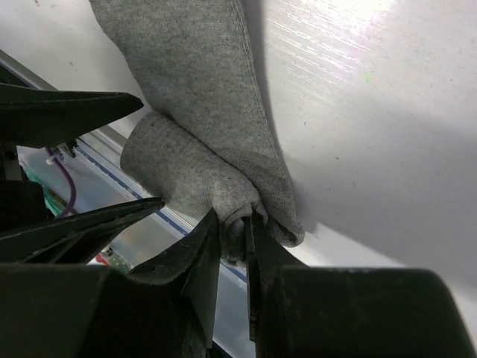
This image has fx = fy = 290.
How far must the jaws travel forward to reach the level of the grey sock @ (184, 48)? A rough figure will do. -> 3 cm.
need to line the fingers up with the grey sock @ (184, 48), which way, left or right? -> Left.
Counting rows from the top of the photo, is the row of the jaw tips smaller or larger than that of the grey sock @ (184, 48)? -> Larger.
